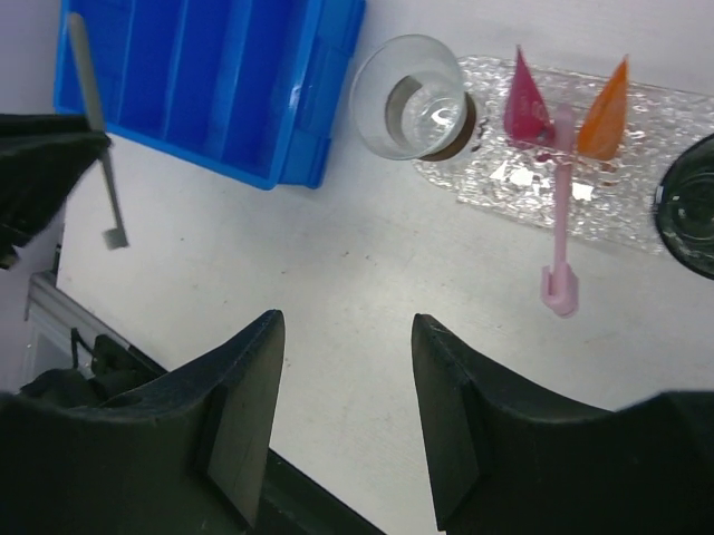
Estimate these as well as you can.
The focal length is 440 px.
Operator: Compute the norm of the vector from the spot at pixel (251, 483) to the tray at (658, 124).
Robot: 0.370 m.
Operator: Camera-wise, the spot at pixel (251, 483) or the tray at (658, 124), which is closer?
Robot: The spot at pixel (251, 483).
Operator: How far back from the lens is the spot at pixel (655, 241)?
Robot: 0.333 m.
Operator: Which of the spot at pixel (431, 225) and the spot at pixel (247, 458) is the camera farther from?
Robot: The spot at pixel (431, 225).
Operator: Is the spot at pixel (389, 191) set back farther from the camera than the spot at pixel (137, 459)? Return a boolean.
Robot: True
